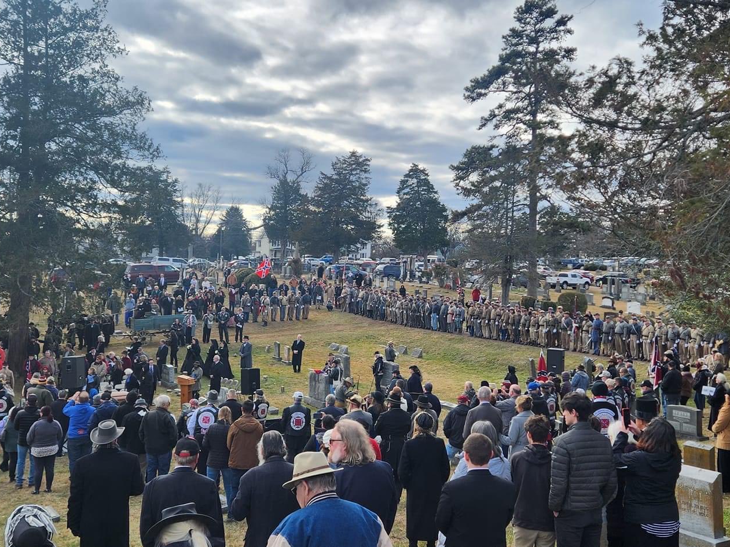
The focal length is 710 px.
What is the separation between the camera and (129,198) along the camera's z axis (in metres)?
28.9

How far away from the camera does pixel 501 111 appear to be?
43.3 metres

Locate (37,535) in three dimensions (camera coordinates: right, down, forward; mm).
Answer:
(-1837, 1472, 3948)

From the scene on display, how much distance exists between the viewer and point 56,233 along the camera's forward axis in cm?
2747

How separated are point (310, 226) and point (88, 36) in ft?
142

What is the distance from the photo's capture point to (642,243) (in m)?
12.0

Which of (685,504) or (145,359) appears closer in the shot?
(685,504)

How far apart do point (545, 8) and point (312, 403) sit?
29020 mm

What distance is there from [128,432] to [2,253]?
1732cm

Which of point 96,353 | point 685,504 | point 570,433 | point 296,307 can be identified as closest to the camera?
point 570,433

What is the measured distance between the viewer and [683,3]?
11.1m

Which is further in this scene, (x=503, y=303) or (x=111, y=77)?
(x=503, y=303)

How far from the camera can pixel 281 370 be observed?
28.3 metres

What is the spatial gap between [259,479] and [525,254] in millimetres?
38151

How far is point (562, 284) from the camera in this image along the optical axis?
54.8 meters

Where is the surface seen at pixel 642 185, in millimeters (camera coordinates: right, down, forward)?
(4663, -1472, 11861)

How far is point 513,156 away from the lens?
1683 inches

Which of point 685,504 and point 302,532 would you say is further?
point 685,504

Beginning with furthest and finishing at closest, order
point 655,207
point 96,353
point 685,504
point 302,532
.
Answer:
1. point 96,353
2. point 655,207
3. point 685,504
4. point 302,532

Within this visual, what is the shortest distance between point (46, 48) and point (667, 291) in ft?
82.0

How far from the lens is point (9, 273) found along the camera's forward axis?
84.2ft

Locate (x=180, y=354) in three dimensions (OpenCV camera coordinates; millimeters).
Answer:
(-8377, 3689, 31969)

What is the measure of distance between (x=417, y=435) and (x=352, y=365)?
21.6 m
